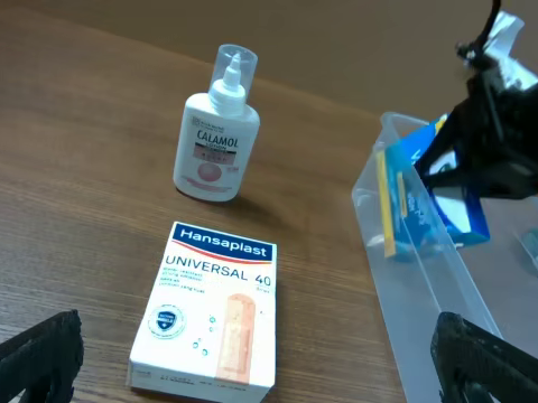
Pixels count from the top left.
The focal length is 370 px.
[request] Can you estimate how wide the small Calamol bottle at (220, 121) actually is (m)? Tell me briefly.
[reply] Roughly 0.061 metres.
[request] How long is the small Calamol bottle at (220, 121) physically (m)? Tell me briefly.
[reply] Approximately 0.138 metres.
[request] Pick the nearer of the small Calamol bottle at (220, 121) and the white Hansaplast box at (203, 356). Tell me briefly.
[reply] That's the white Hansaplast box.
